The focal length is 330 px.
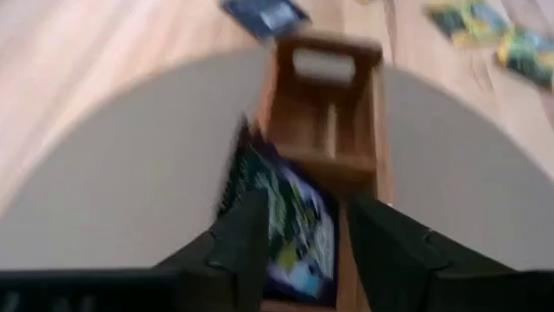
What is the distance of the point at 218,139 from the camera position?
0.240 metres

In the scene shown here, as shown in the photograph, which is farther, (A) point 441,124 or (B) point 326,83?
(A) point 441,124

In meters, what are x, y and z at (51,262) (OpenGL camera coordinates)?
(-0.126, -0.060, -0.186)

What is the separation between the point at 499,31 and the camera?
1.116 ft

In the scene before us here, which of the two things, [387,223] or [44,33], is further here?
[44,33]

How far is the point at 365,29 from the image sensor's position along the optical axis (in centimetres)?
32.7

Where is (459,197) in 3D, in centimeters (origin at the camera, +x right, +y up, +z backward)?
(12.8, -2.9, -23.0)

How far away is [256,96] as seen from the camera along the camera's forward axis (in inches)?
10.42

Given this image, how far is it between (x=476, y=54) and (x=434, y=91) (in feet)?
0.273

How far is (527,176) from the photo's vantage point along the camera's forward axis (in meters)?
0.244

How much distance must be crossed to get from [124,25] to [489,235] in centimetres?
34.0

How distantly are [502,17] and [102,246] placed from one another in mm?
433

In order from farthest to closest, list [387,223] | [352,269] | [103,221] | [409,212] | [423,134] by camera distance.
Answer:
1. [423,134]
2. [409,212]
3. [103,221]
4. [352,269]
5. [387,223]

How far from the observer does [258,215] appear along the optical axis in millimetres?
85

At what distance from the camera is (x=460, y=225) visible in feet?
0.718

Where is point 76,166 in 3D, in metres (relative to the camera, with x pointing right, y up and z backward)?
(-0.133, -0.007, -0.219)

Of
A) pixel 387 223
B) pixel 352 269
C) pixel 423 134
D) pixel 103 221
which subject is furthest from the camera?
pixel 423 134

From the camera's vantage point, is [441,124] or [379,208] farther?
[441,124]

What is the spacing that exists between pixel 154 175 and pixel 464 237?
8.17 inches

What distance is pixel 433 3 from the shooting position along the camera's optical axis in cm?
36.3

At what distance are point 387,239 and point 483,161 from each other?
0.722 feet

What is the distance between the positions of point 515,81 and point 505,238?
169mm

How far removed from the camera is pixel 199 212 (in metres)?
0.209
